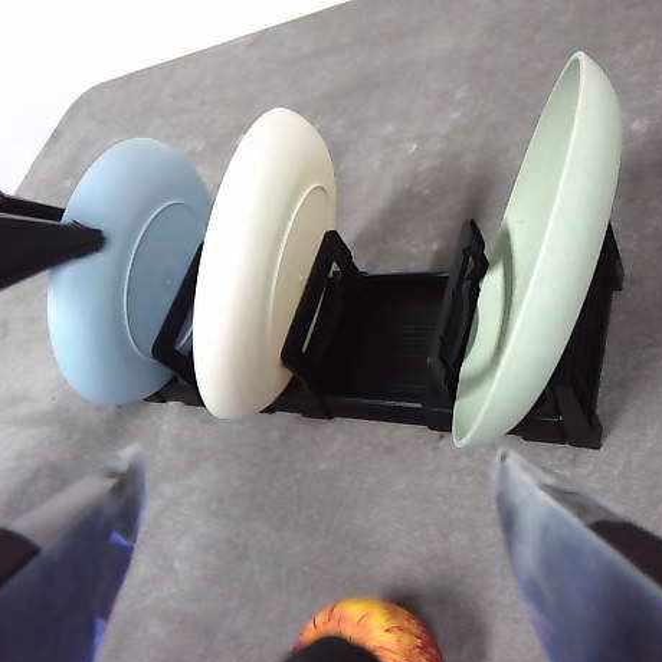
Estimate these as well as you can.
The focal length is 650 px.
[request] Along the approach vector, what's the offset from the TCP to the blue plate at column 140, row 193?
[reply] 0.321 metres
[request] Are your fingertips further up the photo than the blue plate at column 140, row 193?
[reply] no
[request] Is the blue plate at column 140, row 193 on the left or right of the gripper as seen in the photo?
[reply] left
